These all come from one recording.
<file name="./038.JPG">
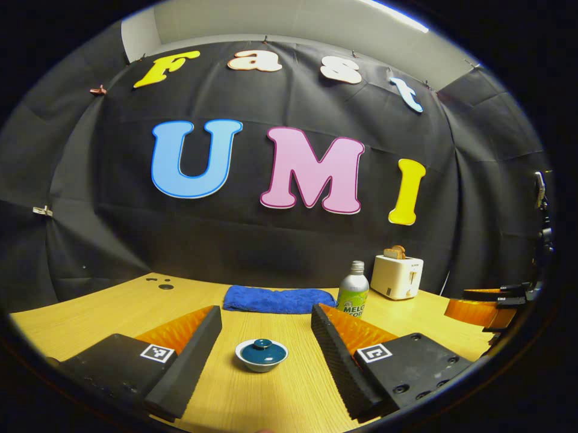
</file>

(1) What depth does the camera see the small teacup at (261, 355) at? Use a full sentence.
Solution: The distance between the camera and the small teacup at (261, 355) comes out to 0.206 meters.
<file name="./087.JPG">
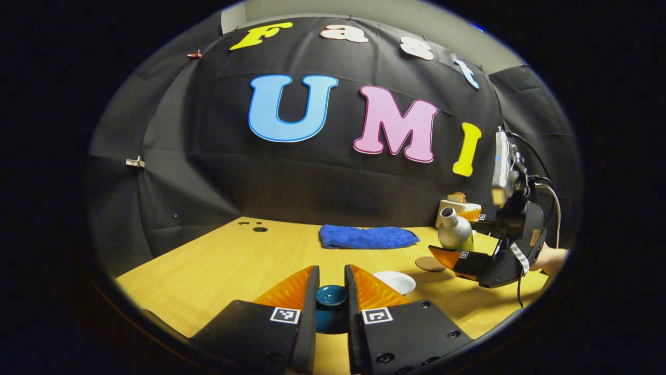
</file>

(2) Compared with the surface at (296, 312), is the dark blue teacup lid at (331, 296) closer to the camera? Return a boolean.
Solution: false
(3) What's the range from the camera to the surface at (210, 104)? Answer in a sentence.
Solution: From the lens, the surface at (210, 104) is about 0.451 meters away.
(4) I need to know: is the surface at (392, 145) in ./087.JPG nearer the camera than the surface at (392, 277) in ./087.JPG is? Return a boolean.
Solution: false
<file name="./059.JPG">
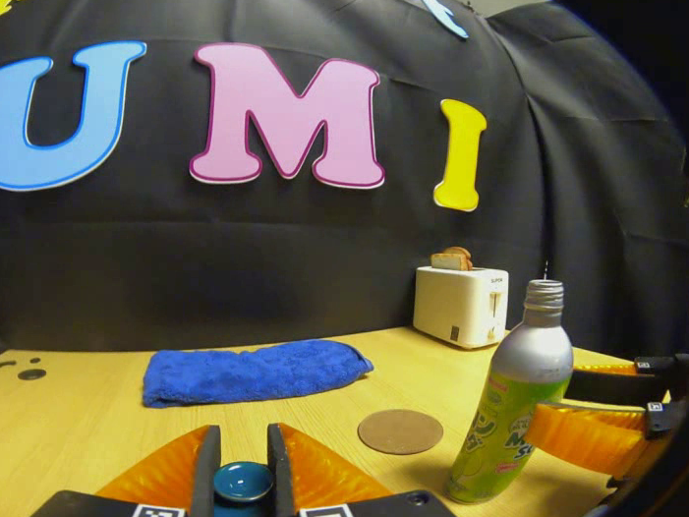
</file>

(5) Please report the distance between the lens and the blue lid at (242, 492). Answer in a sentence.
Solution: The blue lid at (242, 492) has a depth from the camera of 0.071 meters.
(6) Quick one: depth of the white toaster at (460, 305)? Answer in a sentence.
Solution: The picture puts the white toaster at (460, 305) at a depth of 0.581 meters.
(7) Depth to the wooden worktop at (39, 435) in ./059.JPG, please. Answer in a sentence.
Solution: Measured from the camera, the wooden worktop at (39, 435) in ./059.JPG is 0.156 meters away.
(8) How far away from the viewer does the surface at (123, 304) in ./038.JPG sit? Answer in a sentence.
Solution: Measured from the camera, the surface at (123, 304) in ./038.JPG is 0.305 meters away.
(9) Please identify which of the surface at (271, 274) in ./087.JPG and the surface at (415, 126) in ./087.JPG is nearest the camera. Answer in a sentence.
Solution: Out of the surface at (271, 274) in ./087.JPG and the surface at (415, 126) in ./087.JPG, closest to the camera is the surface at (271, 274) in ./087.JPG.
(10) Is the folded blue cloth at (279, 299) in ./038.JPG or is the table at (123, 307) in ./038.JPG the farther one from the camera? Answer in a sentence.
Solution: Of the folded blue cloth at (279, 299) in ./038.JPG and the table at (123, 307) in ./038.JPG, the more remote from the camera is the folded blue cloth.
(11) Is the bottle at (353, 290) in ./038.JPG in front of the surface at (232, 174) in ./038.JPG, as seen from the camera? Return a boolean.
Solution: true
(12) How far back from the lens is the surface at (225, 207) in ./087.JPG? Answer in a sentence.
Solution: The distance between the lens and the surface at (225, 207) in ./087.JPG is 0.599 meters.
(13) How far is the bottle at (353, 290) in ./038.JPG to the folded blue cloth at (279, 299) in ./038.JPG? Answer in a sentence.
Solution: Measured point to point, the bottle at (353, 290) in ./038.JPG and the folded blue cloth at (279, 299) in ./038.JPG are 0.265 meters apart.
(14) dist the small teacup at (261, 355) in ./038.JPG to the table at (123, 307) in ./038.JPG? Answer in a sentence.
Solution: As the crow flies, the small teacup at (261, 355) in ./038.JPG to the table at (123, 307) in ./038.JPG is 0.379 meters.
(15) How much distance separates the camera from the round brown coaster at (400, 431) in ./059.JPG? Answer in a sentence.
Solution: The round brown coaster at (400, 431) in ./059.JPG has a depth from the camera of 0.287 meters.
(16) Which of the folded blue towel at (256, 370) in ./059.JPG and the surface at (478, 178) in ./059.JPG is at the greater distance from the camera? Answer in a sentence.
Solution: Between the folded blue towel at (256, 370) in ./059.JPG and the surface at (478, 178) in ./059.JPG, the more distant from the lens is the surface at (478, 178) in ./059.JPG.
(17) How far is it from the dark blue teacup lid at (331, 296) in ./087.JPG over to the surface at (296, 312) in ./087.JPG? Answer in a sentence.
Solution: A string stretched from the dark blue teacup lid at (331, 296) in ./087.JPG to the surface at (296, 312) in ./087.JPG would measure 0.043 meters.
